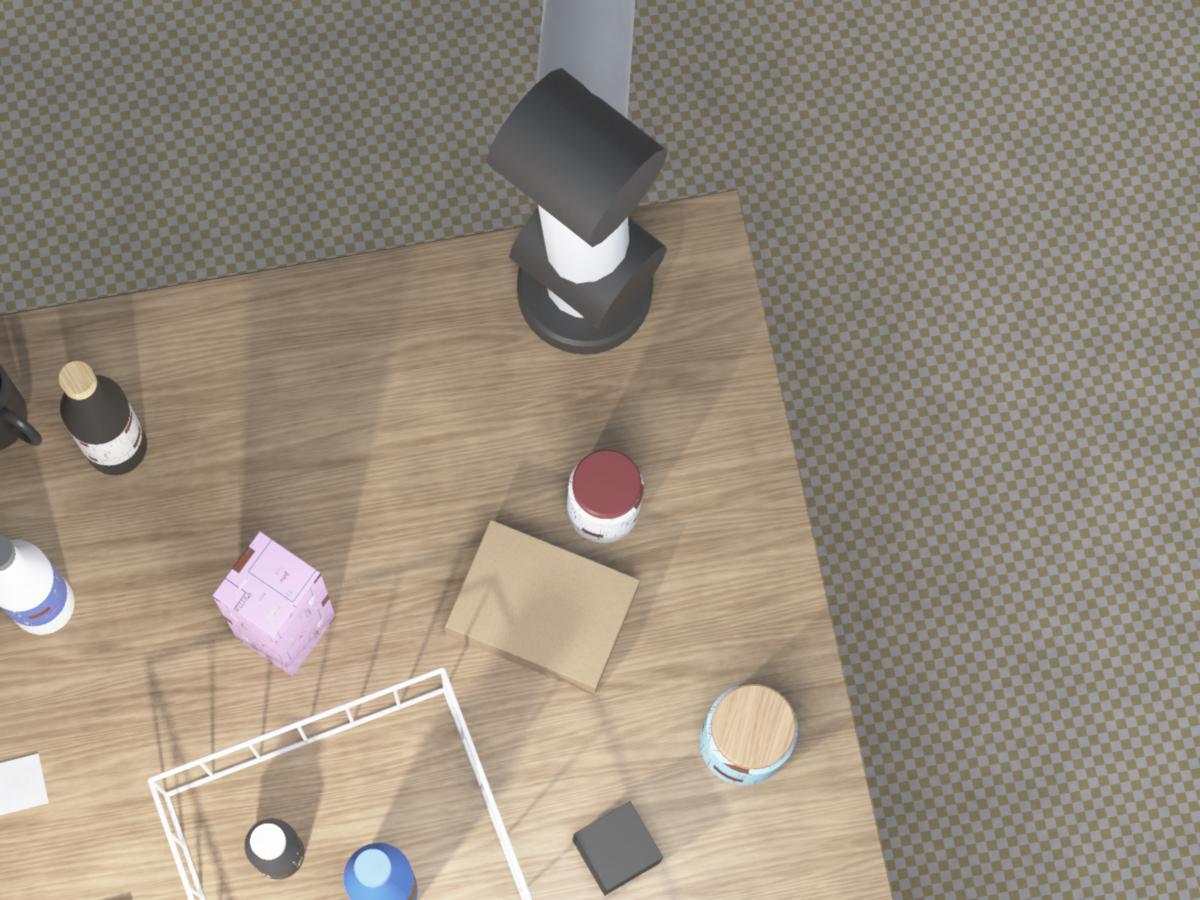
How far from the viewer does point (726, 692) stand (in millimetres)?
2290

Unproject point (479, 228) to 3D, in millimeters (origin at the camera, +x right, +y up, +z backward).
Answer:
(-159, 292, -3323)

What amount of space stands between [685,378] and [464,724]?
1.407 feet

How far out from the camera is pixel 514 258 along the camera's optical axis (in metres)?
2.36

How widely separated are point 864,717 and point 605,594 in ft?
2.99

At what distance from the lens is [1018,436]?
10.755ft

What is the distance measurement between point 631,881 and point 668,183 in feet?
4.16

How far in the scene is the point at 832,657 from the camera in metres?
2.39

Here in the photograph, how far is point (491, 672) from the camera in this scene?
2.38 m

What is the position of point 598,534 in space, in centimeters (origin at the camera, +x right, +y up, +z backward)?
(-0.1, -8.0, -237.3)

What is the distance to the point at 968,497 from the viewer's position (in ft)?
10.68

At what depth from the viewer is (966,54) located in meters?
3.41

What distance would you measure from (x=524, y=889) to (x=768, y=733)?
10.19 inches

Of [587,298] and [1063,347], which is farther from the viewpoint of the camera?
[1063,347]

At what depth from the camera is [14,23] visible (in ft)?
11.06

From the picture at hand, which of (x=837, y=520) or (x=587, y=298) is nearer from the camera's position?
(x=587, y=298)

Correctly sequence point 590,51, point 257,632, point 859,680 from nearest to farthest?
point 590,51 → point 257,632 → point 859,680
